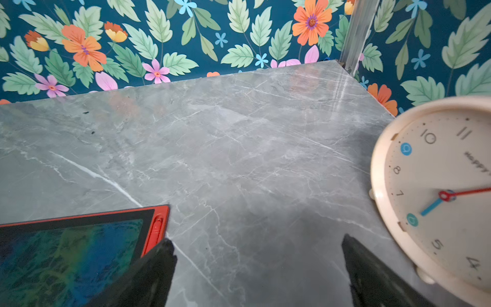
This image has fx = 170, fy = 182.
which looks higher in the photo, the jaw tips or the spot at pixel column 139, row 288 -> The jaw tips
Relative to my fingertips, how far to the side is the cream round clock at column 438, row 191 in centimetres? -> 15.4 centimeters to the right
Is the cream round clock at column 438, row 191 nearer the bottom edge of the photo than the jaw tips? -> No
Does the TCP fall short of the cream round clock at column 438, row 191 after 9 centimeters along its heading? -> No
